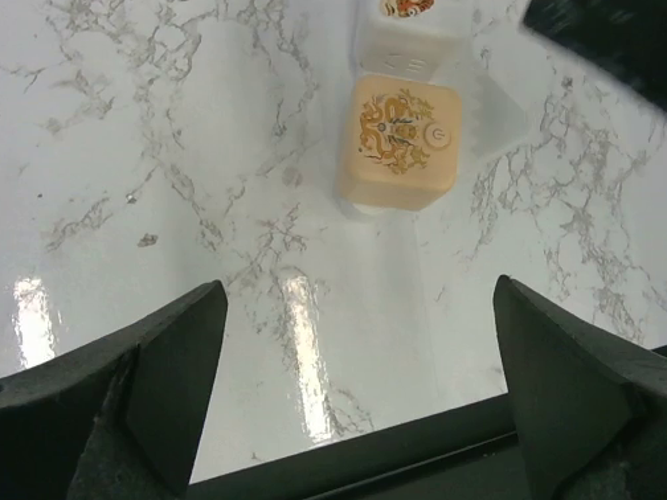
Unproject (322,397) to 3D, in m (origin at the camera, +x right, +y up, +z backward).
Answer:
(-0.007, -0.091, -0.325)

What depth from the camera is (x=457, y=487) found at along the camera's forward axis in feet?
1.14

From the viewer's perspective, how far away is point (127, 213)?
11.66 inches

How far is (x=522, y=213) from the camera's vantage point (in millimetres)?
382

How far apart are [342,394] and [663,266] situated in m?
0.30

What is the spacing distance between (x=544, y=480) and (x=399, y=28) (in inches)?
8.80

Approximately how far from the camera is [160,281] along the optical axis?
0.30 m

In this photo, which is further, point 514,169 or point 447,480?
point 514,169

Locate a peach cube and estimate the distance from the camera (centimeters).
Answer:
(396, 142), 25.2 centimeters

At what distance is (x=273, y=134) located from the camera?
32.5 centimetres

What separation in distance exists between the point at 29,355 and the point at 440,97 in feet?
0.82

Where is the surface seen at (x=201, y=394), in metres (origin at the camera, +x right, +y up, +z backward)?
(-0.033, -0.036, -0.132)

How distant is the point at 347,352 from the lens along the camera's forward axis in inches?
13.08

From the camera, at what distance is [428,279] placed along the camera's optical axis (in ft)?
1.16

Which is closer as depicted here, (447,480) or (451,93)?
(451,93)

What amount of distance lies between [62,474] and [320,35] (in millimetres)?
318

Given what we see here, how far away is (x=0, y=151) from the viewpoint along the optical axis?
0.912ft

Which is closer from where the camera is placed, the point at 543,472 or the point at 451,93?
the point at 543,472
